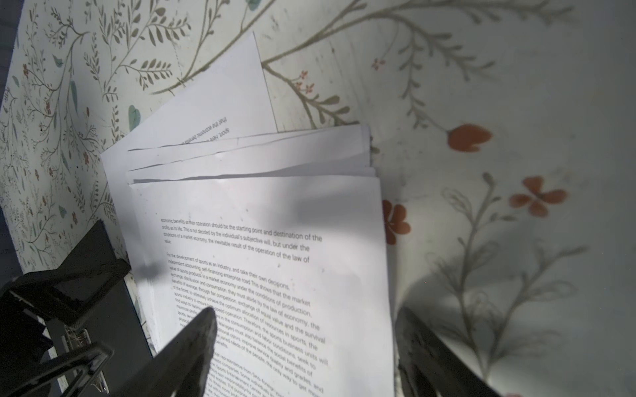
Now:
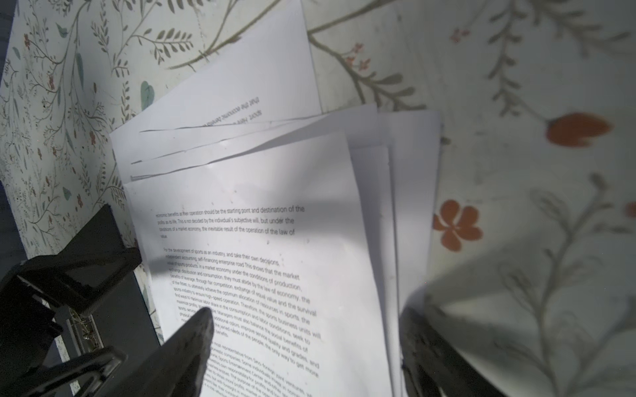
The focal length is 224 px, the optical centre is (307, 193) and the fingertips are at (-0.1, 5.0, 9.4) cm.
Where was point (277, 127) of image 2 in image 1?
[244, 143]
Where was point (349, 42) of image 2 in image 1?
[297, 70]
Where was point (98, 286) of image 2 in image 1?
[87, 299]
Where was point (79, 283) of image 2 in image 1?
[68, 297]
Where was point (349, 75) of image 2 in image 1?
[298, 98]
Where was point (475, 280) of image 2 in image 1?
[409, 268]
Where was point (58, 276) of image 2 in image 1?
[48, 290]
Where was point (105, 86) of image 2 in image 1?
[97, 110]
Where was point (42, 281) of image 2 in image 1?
[32, 295]
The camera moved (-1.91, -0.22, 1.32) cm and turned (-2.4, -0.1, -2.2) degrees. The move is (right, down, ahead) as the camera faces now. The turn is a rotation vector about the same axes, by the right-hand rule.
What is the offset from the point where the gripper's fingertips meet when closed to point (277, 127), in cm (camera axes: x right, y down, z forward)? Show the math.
In image 1: (244, 143)
Lens distortion: small
Without the rotation = (244, 143) rotated by (2.4, 0.1, 2.2) degrees = (246, 131)
Disparity in x = 246 − 277 = -31 px
Pixels from centre = 246 − 307 = -61 px
Depth = (focal length × move right − pixels from centre × move ahead) / disparity = (224 × (-1.91) − (-61) × 1.32) / (-31) = (-427.84 − (-80.52)) / (-31) = -347.32 / (-31) = 11.2 cm
Right of the camera ≈ -1.5 cm
Down from the camera ≈ -3.1 cm
Offset = (right, down, depth) − fingertips = (-1.5, -3.1, 11.2) − (-0.1, 5.0, 9.4) = (-1.4, -8.1, 1.8) cm
Between the fingers? no
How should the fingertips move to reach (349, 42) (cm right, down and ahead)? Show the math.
In image 1: (297, 70)
Lens distortion: small
Without the rotation = (297, 70) rotated by (2.4, 0.1, 2.2) degrees = (302, 57)
Disparity in x = 302 − 349 = -47 px
Pixels from centre = 302 − 307 = -5 px
Depth = (focal length × move right − pixels from centre × move ahead) / disparity = (224 × (-1.91) − (-5) × 1.32) / (-47) = (-427.84 − (-6.6)) / (-47) = -421.24 / (-47) = 9.0 cm
Right of the camera ≈ 1.7 cm
Down from the camera ≈ -5.7 cm
Offset = (right, down, depth) − fingertips = (1.7, -5.7, 9.0) − (-0.1, 5.0, 9.4) = (1.8, -10.7, -0.4) cm
Between the fingers? no
